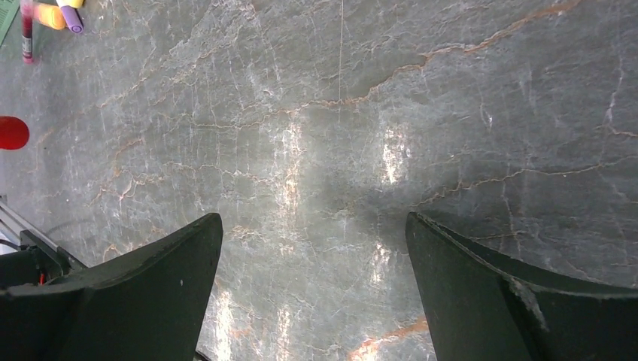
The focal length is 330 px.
Left or right: which way must the jaws travel to line up with the yellow marker at [45, 19]?
Answer:
Left
How far forward is the yellow marker at [45, 19], measured from the fingertips along where the gripper points?
Answer:
Around 0.288 m
